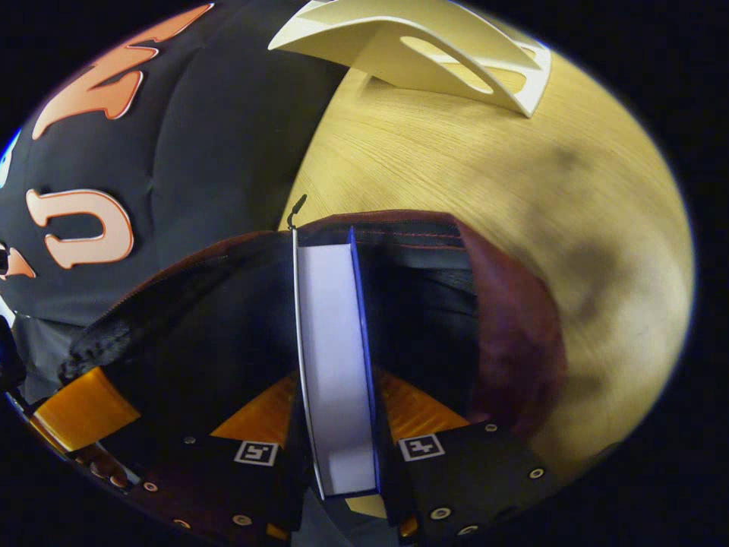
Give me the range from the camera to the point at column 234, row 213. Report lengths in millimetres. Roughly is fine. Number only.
468

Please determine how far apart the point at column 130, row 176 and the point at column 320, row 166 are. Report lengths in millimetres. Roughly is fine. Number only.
364

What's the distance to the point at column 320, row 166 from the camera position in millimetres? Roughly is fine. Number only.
396

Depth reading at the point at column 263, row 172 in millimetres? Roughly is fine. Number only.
430

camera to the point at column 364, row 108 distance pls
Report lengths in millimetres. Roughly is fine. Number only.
288

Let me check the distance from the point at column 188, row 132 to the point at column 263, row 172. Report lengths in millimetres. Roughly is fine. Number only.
189

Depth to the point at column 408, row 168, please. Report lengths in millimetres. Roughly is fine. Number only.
233

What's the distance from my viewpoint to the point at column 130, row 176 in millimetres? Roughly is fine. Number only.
251

